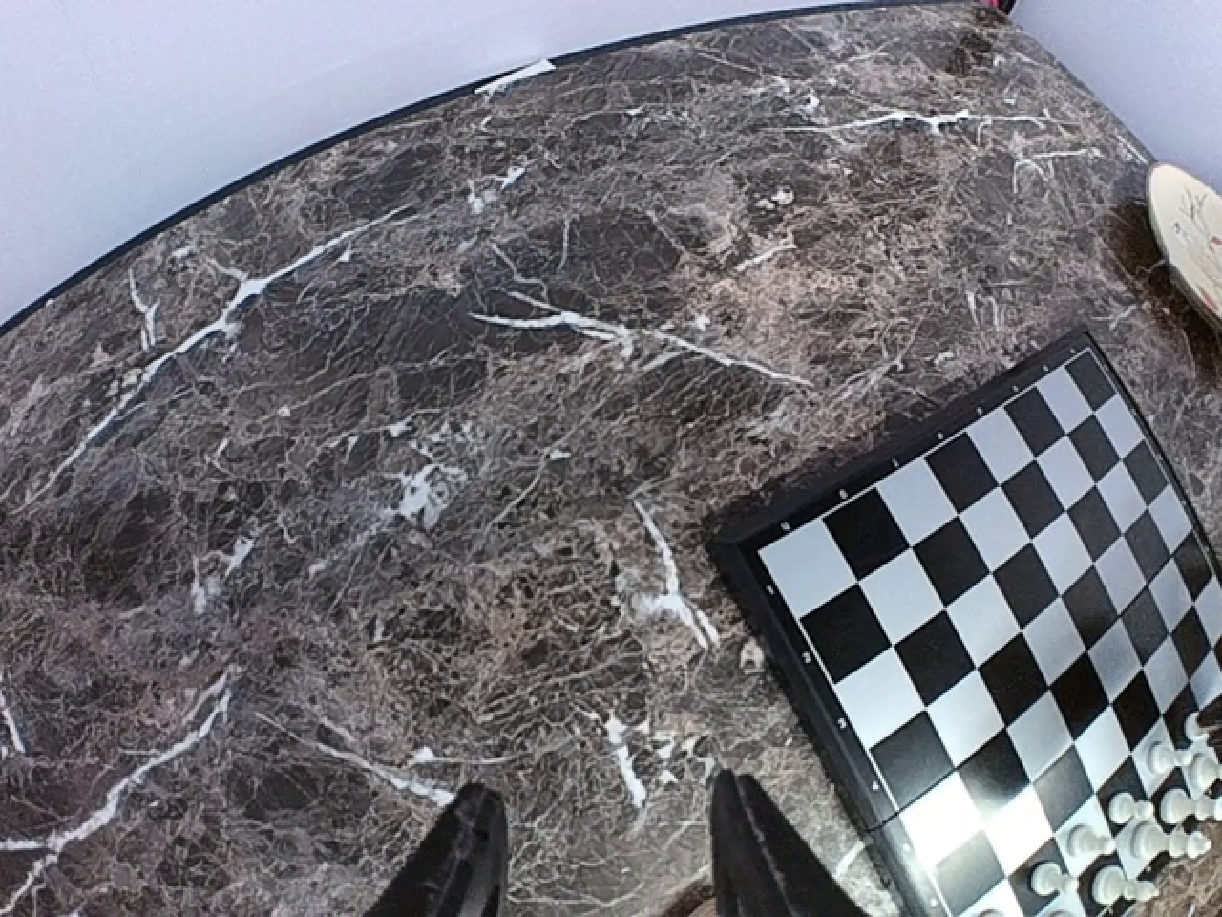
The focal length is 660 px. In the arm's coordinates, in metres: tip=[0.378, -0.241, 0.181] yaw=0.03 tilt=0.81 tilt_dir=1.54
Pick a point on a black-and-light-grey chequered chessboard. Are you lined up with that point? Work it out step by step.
Black-and-light-grey chequered chessboard: pixel (986, 610)
Going straight down, the gripper lands at: (582, 754)
Offset right in the image: about 0.182 m
Offset up in the image: about 0.048 m
Image right, in the arm's axes = (cos(yaw), sin(yaw)) = (cos(0.03), sin(0.03)) = (1.000, 0.030)
Image up, in the arm's axes = (-sin(yaw), cos(yaw)) = (-0.030, 1.000)
Move = offset right * image right + offset up * image up = 0.182 * (1.000, 0.030) + 0.048 * (-0.030, 1.000) = (0.181, 0.053) m
Target = tip + move = (0.378, -0.241) + (0.181, 0.053) = (0.559, -0.188) m
Distance to move = sqrt(0.181^2 + 0.053^2) = 0.189 m
Lined up (within 0.02 m)? 0.189 >= 0.02, so no
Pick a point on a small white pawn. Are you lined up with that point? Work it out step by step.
Small white pawn: pixel (1051, 879)
Going straight down, the gripper lands at: (582, 754)
Offset right in the image: about 0.206 m
Offset up in the image: about -0.083 m
Image right, in the arm's axes = (cos(yaw), sin(yaw)) = (cos(0.03), sin(0.03)) = (1.000, 0.030)
Image up, in the arm's axes = (-sin(yaw), cos(yaw)) = (-0.030, 1.000)
Move = offset right * image right + offset up * image up = 0.206 * (1.000, 0.030) + (-0.083) * (-0.030, 1.000) = (0.208, -0.077) m
Target = tip + move = (0.378, -0.241) + (0.208, -0.077) = (0.586, -0.318) m
Distance to move = sqrt(0.208^2 + (-0.077)^2) = 0.222 m
Lined up (within 0.02 m)? 0.222 >= 0.02, so no
